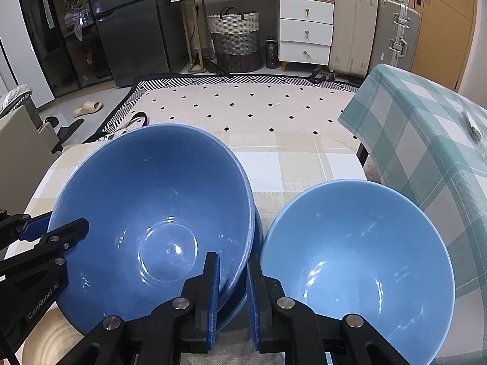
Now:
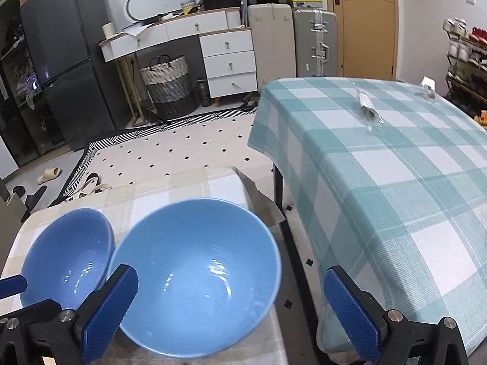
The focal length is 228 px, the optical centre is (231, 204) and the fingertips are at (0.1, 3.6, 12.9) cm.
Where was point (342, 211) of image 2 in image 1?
[466, 232]
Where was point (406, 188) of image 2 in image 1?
out of view
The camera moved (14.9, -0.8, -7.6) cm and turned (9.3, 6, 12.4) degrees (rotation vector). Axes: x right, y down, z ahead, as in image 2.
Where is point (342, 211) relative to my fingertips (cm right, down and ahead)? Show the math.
Match in image 1: (466, 232)
Lens distortion: too large to triangulate
Depth ≈ 27.7 cm
Right of the camera ≈ 14.8 cm
Down from the camera ≈ 0.9 cm
Offset = (right, down, depth) - fingertips = (14.8, 0.9, 27.7) - (0.1, 3.6, 12.9) = (14.7, -2.7, 14.8) cm
Would the fingertips close on that exact spot? no
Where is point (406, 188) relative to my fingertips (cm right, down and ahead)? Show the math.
Match in image 1: out of view, so can't triangulate
Depth ≈ 24.2 cm
Right of the camera ≈ 24.0 cm
Down from the camera ≈ -2.2 cm
Offset = (right, down, depth) - fingertips = (24.0, -2.2, 24.2) - (0.1, 3.6, 12.9) = (23.9, -5.8, 11.3) cm
Would the fingertips close on that exact spot? no
